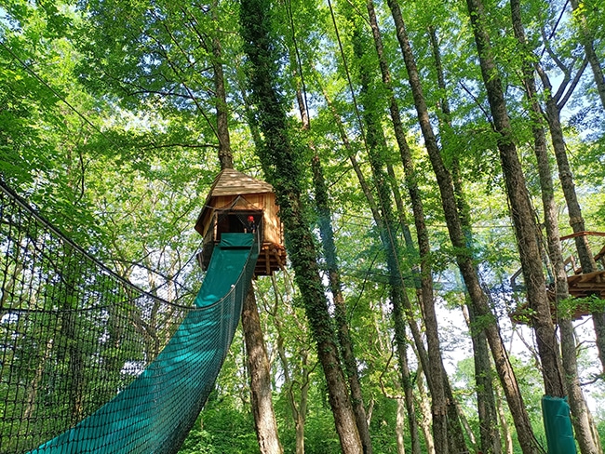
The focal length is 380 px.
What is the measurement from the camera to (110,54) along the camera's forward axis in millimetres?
5125

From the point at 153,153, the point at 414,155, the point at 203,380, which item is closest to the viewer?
the point at 203,380

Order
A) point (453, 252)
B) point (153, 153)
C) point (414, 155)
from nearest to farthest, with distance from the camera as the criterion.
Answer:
point (453, 252) → point (153, 153) → point (414, 155)

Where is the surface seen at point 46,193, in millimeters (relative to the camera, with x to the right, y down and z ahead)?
(-2935, -378, 4402)

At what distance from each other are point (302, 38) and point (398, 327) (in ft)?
14.4

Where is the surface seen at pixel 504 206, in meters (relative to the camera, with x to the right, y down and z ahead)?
(4.40, -0.43, 8.35)

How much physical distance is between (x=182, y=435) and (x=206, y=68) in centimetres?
487

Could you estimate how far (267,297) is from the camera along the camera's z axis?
1071 cm

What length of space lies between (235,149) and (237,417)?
6754 mm

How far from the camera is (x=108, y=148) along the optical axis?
17.3 feet

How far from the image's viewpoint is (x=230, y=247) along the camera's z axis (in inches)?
169

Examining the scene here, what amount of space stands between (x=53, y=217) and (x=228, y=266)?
2.10 meters

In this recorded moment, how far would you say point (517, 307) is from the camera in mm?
4301

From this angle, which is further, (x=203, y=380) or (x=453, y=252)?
(x=453, y=252)

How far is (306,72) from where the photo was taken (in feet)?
18.5

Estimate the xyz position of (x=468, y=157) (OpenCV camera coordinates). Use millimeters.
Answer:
(1773, -740, 4105)

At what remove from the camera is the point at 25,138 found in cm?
466

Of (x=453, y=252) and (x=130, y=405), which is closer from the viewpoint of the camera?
(x=130, y=405)

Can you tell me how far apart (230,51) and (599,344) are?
641 centimetres

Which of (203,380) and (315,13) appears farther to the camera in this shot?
(315,13)

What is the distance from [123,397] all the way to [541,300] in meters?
2.93

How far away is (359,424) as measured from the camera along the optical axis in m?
4.52

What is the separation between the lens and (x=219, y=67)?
210 inches
